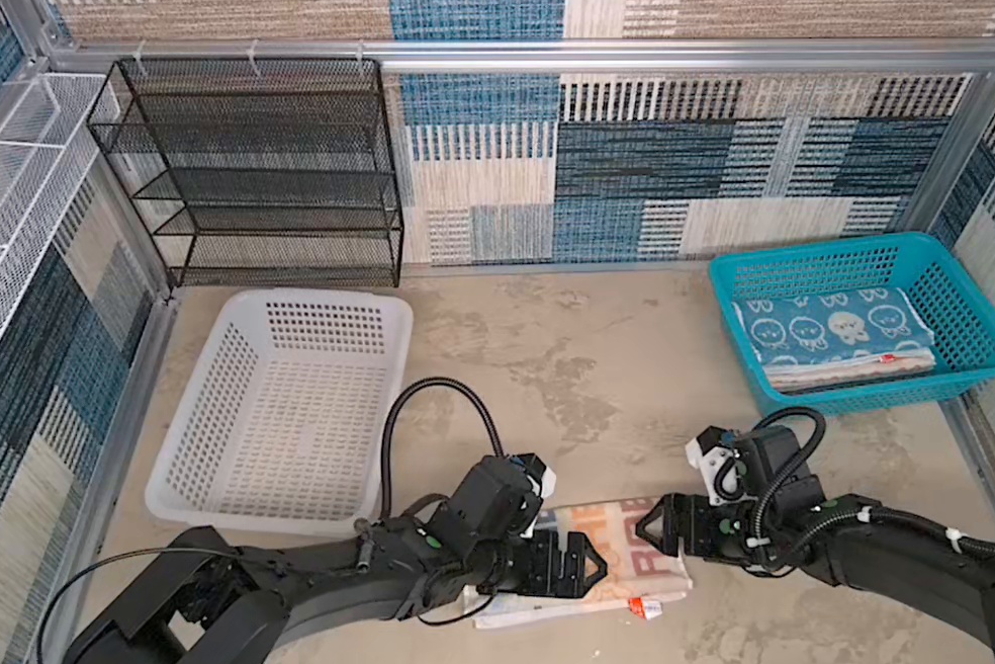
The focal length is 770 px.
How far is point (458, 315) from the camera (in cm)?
116.5
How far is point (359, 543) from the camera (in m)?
0.599
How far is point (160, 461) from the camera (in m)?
0.906
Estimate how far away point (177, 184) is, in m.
1.100
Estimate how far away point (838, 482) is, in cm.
98.1
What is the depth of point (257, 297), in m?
1.061
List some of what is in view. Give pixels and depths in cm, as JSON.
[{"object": "blue bunny pattern towel", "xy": [845, 332], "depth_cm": 109.9}, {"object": "teal plastic basket", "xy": [972, 344], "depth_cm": 104.3}, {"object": "black wire shelf rack", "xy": [243, 170], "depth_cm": 111.9}, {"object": "white wire mesh tray", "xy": [32, 165], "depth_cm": 87.1}]
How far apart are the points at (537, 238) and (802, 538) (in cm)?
68.0
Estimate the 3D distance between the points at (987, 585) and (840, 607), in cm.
44.6
